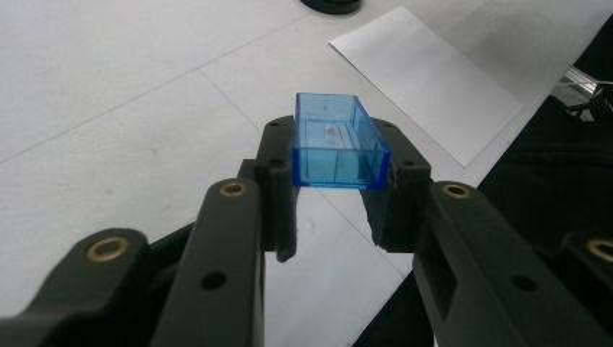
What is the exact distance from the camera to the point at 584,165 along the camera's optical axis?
24.5 centimetres

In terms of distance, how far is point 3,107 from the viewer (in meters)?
0.186

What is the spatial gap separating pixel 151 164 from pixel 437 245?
0.168 metres

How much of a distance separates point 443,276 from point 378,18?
280 millimetres

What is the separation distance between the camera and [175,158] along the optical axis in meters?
0.192

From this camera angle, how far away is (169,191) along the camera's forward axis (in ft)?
0.596

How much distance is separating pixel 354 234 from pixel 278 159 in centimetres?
11.8

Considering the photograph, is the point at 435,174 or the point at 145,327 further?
the point at 435,174

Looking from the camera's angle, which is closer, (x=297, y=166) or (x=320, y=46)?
(x=297, y=166)

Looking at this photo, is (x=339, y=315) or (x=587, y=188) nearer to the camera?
(x=339, y=315)

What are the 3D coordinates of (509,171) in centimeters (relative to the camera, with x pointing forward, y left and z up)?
(24.9, -16.2, 0.2)

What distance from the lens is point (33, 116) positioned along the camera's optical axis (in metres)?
0.187

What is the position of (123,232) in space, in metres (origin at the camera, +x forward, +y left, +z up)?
(0.064, 0.038, -0.012)

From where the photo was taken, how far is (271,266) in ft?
0.567

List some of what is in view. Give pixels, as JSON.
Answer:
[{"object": "clear blue cap", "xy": [336, 143]}]

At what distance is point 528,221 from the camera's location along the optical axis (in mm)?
225

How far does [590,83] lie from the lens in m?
1.197

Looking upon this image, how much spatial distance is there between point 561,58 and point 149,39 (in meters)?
0.391
